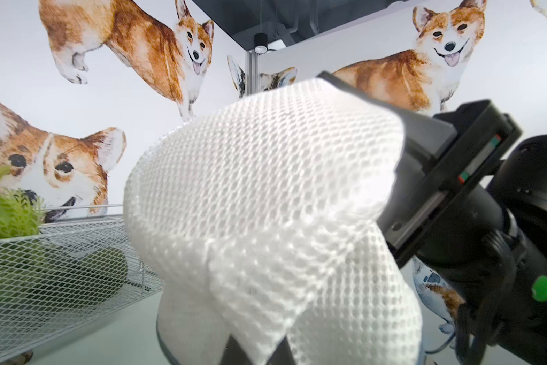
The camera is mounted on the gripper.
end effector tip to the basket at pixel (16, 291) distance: 26 cm
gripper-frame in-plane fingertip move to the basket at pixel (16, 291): 23 cm to the left, 10 cm down
